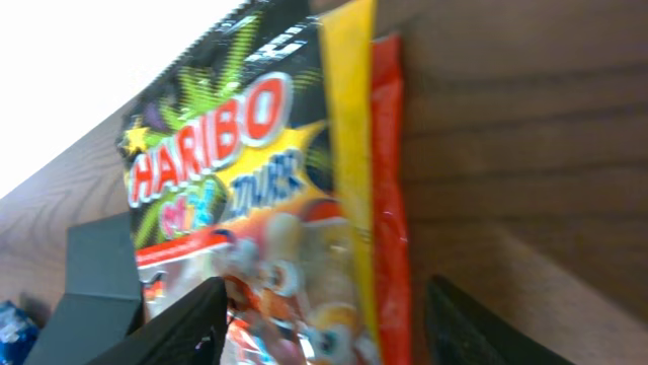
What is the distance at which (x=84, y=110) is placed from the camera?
0.370 m

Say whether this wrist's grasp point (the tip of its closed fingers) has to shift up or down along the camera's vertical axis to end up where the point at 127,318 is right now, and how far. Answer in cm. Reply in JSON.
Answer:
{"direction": "down", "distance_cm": 8.1}

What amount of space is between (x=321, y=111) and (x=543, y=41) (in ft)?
0.280

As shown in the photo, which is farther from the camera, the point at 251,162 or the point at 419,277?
the point at 419,277

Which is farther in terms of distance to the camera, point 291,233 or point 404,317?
point 404,317

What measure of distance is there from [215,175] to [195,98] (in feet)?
0.099

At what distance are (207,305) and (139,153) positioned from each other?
8.6cm

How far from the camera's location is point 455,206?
126mm

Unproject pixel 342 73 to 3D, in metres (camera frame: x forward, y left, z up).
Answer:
(0.094, -0.006, 0.031)

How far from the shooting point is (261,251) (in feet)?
0.306

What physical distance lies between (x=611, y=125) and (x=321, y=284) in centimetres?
10.1

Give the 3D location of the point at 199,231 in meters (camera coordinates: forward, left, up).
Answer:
(0.111, 0.041, -0.017)

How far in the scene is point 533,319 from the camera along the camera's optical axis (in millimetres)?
108

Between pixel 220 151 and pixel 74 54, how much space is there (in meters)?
0.267

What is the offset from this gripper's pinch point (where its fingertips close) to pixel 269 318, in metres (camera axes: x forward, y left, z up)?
(-0.003, 0.014, -0.004)

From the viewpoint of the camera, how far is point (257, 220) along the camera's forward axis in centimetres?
9.6

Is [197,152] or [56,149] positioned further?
[56,149]

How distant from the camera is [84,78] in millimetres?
310

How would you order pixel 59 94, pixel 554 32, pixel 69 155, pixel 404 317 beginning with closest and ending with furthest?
pixel 554 32 → pixel 404 317 → pixel 59 94 → pixel 69 155

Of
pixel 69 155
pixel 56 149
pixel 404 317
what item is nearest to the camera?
pixel 404 317

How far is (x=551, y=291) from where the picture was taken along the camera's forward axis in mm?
106

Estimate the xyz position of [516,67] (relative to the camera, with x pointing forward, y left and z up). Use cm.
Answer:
(11.7, -7.1, 4.1)

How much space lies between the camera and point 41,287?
0.462 metres

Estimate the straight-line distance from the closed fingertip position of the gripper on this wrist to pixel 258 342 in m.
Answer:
0.022

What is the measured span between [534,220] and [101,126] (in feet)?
1.373

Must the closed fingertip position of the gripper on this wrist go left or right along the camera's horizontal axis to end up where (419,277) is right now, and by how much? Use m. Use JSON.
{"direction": "right", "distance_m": 0.040}

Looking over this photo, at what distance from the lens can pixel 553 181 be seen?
0.108m
